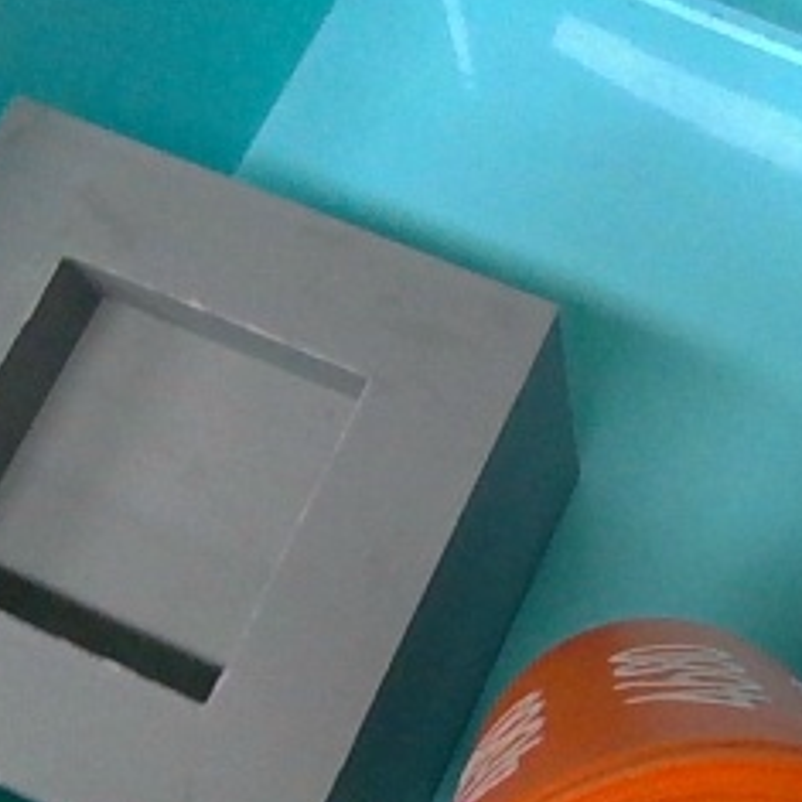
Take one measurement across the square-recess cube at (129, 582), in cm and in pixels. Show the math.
True size ≈ 8.8 cm
Endpoints: (28, 794), (308, 212)
Apparent size = √((308 − 28)² + (794 − 212)²) = 646 px
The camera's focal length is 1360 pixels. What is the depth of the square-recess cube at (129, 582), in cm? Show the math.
Depth = focal length × true size / apparent size = 1360 × 8.8 / 646 = 18.5 cm
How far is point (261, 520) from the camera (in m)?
0.195
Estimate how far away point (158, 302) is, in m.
0.196
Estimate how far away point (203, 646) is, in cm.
19.0
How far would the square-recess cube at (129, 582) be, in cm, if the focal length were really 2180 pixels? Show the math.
Depth = focal length × true size / apparent size = 2180 × 8.8 / 646 = 29.7 cm
